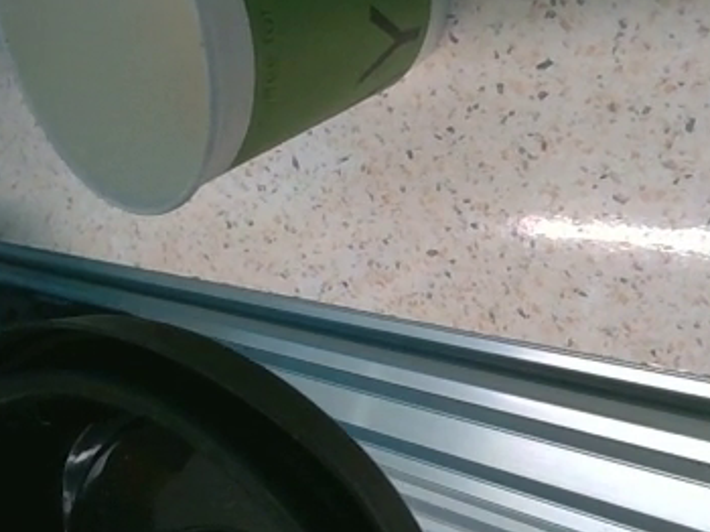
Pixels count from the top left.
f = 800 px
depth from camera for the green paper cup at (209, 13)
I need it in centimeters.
17.5
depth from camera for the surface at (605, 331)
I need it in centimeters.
26.3
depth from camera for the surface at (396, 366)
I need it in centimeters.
33.9
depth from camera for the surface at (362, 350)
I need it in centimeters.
35.4
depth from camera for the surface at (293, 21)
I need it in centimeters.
19.8
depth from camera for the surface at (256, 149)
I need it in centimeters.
21.1
